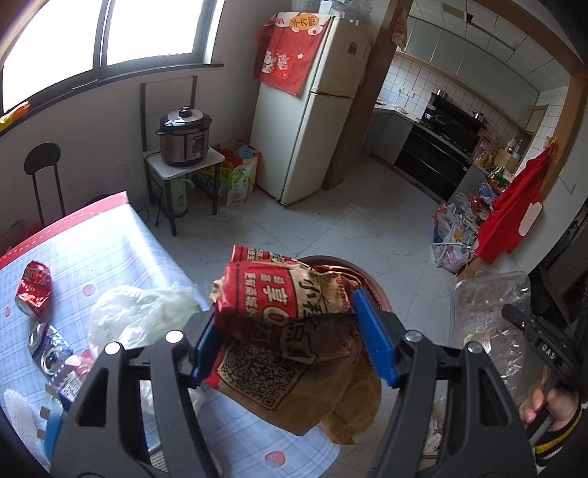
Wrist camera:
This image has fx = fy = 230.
Comparing pixel column 104, row 179 with pixel column 427, row 246, the object at greater depth is pixel column 427, row 246.
Comparing pixel column 420, row 286 with pixel column 472, row 205, the object at greater depth is pixel column 472, row 205.
Comparing pixel column 238, row 144 with pixel column 405, row 173, the object at greater depth is pixel column 405, row 173.
Pixel column 142, row 313 has a depth from the camera of 20 cm.
The distance from pixel column 427, row 246 to pixel column 238, row 144 is 186 cm.
